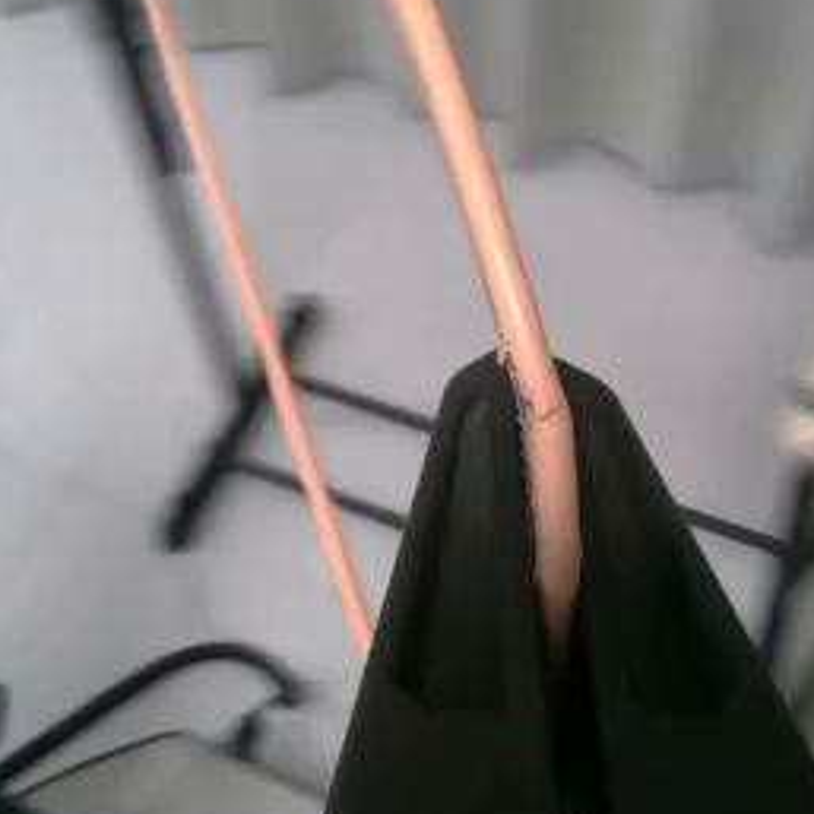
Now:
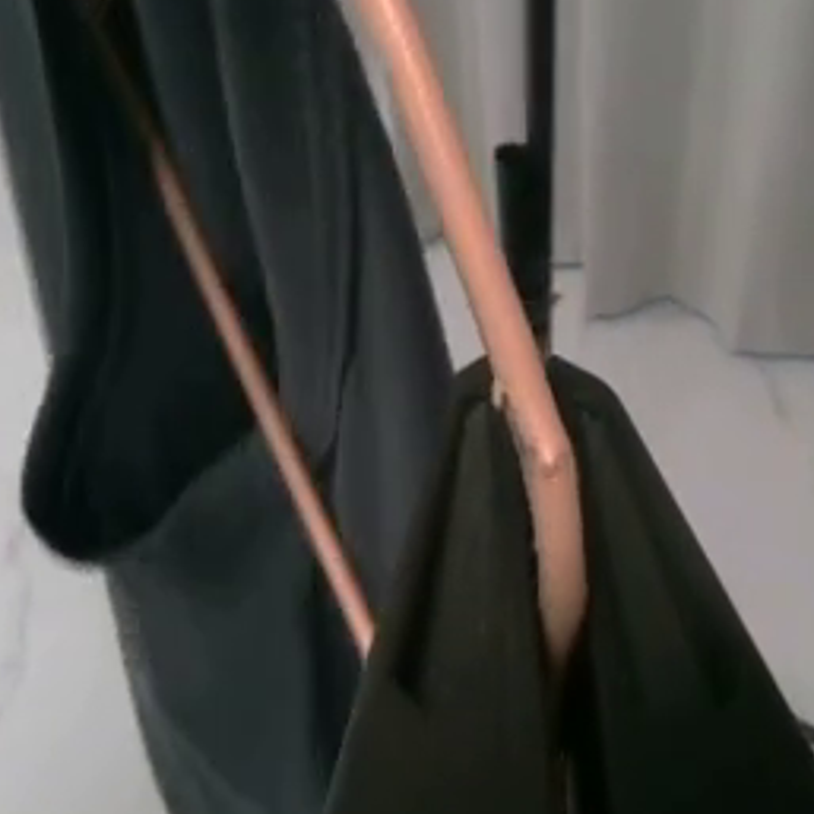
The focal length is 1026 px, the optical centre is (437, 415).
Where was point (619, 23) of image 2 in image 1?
out of view
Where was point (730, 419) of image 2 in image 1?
[416, 183]
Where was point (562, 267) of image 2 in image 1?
[248, 51]
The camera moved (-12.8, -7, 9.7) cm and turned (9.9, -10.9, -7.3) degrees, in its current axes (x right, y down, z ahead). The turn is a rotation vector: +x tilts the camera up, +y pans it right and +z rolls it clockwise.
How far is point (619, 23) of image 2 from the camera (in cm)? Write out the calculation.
Match in image 1: out of view, so can't triangulate
Depth by eye ≈ 130.5 cm
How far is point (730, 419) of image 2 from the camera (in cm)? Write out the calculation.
Match in image 1: (416, 183)
Lens distortion: small
With the camera's turn undone = (416, 183) rotated by (-9.9, 10.9, 7.3) degrees = (629, 374)
Parallax in x = 629 - 730 = -101 px
Pixels from centre = 629 - 437 = 192 px
Depth = (focal length × move right - pixels from centre × move ahead) / parallax = (1026 × (-12.8) - 192 × 9.7) / (-101) = (-13132.8 - 1862.4) / (-101) = -14995.2 / (-101) = 148.5 cm
